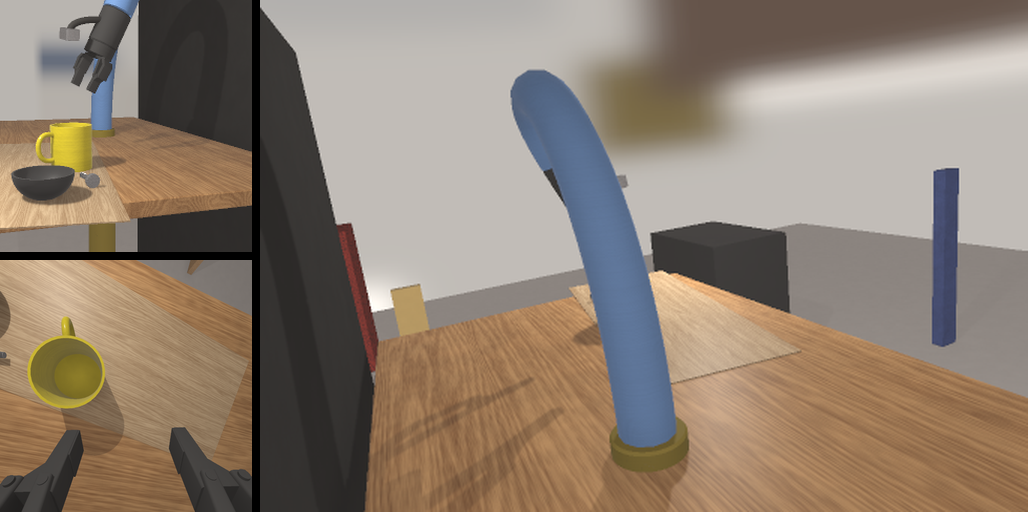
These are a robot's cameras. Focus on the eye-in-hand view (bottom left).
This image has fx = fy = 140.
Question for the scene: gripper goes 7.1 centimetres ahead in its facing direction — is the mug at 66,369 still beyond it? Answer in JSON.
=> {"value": true}
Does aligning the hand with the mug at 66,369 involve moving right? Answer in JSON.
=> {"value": false}
